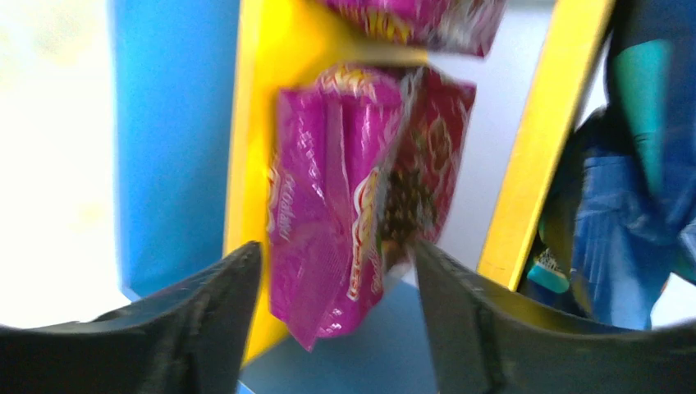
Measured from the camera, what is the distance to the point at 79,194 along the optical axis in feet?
0.82

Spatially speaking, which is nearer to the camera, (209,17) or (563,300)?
(563,300)

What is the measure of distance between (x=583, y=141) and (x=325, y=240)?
0.11m

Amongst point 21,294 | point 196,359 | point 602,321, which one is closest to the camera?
point 196,359

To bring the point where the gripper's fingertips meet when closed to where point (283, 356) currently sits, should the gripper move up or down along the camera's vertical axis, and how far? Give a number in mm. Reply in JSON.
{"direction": "down", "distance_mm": 83}

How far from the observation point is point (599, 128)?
0.353 ft

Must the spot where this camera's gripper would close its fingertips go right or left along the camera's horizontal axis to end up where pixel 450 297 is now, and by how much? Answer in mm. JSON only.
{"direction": "right", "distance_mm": 33}

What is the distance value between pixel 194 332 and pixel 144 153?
0.23 metres

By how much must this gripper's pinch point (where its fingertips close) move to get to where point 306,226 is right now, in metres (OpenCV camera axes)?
(-0.017, -0.007, 0.030)

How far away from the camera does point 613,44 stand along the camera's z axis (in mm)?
98

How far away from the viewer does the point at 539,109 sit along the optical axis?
0.10 meters

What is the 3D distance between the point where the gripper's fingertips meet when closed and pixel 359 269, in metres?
0.03

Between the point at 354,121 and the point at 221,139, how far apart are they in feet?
0.67

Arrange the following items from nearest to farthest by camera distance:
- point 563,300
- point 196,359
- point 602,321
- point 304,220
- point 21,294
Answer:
point 196,359, point 602,321, point 563,300, point 304,220, point 21,294

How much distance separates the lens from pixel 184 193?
12.02 inches

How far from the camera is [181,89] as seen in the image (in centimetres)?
27.6

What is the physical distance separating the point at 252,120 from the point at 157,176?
15.2cm

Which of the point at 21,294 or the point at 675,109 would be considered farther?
the point at 21,294

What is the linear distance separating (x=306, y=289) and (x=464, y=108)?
0.16 m

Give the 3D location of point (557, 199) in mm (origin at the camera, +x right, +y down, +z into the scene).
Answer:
(70, 0, 117)

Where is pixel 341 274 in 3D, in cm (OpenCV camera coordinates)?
(-0.4, 3.7, 17.6)

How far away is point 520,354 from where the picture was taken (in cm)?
6.1

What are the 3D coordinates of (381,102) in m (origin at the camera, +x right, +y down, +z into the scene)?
(0.015, -0.043, 0.158)

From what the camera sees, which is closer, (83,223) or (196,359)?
(196,359)

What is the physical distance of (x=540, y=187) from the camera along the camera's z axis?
0.356 ft

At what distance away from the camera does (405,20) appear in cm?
16.0
